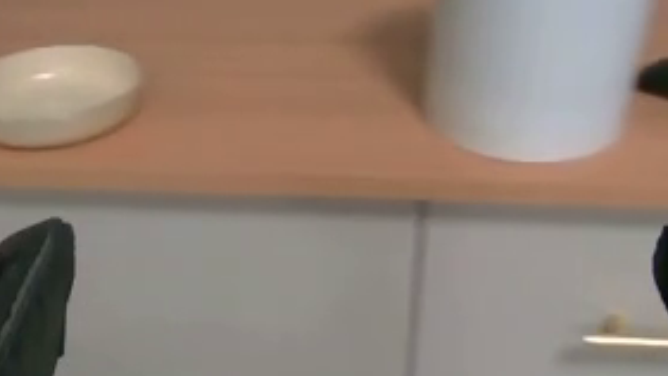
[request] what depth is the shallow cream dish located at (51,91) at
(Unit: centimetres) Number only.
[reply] 60.1
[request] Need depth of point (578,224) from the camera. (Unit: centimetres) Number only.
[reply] 53.8
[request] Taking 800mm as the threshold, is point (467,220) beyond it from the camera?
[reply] no
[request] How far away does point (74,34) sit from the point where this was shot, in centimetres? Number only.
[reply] 69.4
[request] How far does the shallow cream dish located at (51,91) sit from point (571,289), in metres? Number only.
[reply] 0.417
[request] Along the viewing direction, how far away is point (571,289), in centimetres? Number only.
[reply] 57.3
